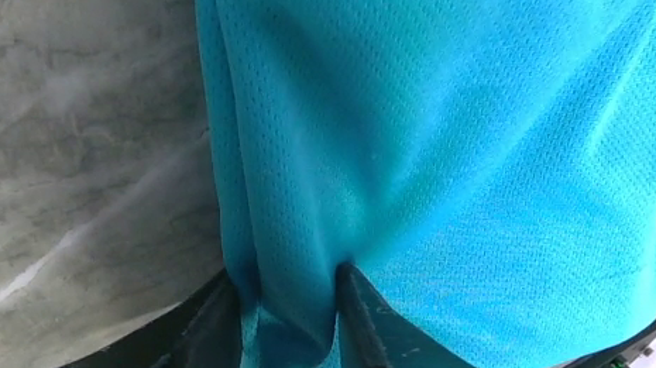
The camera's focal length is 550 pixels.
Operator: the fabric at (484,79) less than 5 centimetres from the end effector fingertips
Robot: no
